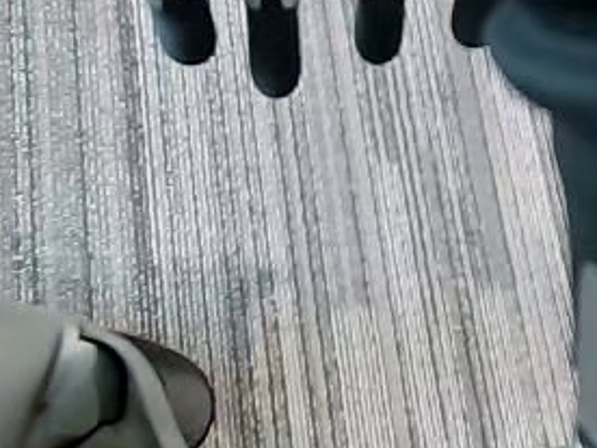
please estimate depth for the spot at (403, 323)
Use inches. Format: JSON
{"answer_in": 17}

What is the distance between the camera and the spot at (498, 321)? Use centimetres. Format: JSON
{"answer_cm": 44}

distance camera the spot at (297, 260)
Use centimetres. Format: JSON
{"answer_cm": 41}

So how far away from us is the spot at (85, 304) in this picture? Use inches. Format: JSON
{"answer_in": 15}

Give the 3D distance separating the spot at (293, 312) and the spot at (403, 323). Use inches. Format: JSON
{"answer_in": 3}

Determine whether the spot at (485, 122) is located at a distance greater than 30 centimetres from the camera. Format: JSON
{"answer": true}

